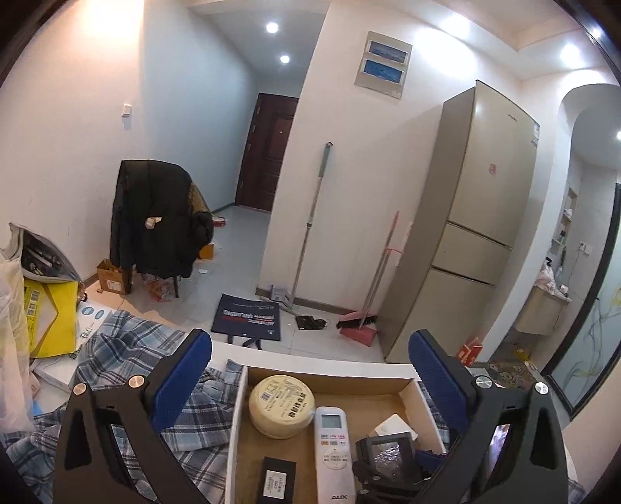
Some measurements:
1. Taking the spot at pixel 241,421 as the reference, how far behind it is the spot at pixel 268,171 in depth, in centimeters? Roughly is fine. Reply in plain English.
The depth of the spot at pixel 268,171 exceeds that of the spot at pixel 241,421 by 370 cm.
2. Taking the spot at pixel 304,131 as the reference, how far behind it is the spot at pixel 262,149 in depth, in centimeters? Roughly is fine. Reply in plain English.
The depth of the spot at pixel 262,149 exceeds that of the spot at pixel 304,131 by 243 cm.
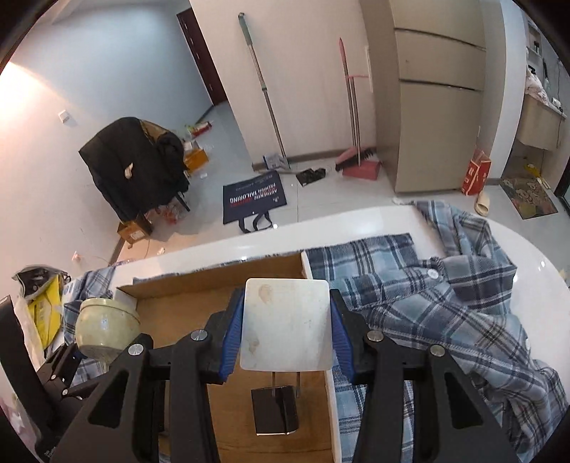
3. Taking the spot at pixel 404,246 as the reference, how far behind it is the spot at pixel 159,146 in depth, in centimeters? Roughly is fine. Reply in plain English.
The depth of the spot at pixel 159,146 exceeds that of the spot at pixel 404,246 by 83 cm.
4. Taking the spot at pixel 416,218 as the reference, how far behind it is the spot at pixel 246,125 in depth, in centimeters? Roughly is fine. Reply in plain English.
The depth of the spot at pixel 246,125 exceeds that of the spot at pixel 416,218 by 112 cm.
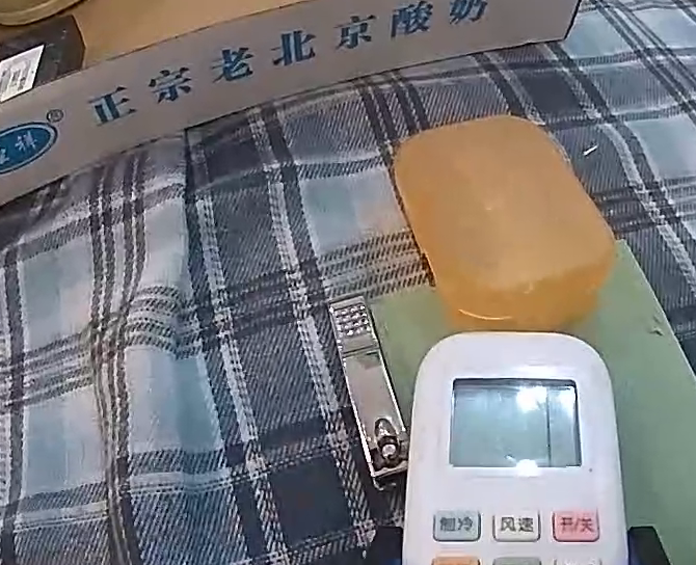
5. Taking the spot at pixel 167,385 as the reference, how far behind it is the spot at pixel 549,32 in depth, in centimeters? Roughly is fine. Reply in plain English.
The depth of the spot at pixel 549,32 exceeds that of the spot at pixel 167,385 by 6 cm.
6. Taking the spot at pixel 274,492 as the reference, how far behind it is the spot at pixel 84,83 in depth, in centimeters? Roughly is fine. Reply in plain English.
The depth of the spot at pixel 84,83 exceeds that of the spot at pixel 274,492 by 3 cm.
